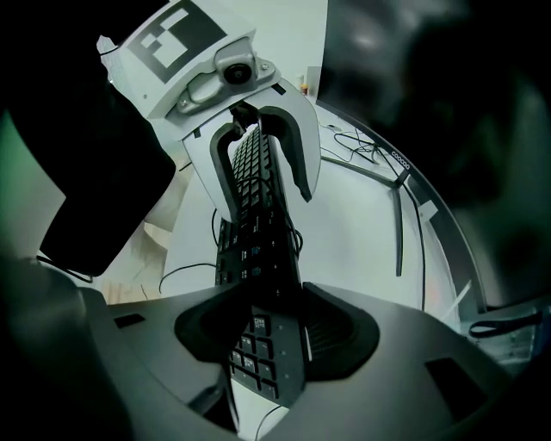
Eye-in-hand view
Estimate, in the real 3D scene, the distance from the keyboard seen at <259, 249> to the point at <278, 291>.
40 millimetres

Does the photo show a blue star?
No

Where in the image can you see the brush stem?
I'd need a view that shows the brush stem, and this one doesn't.

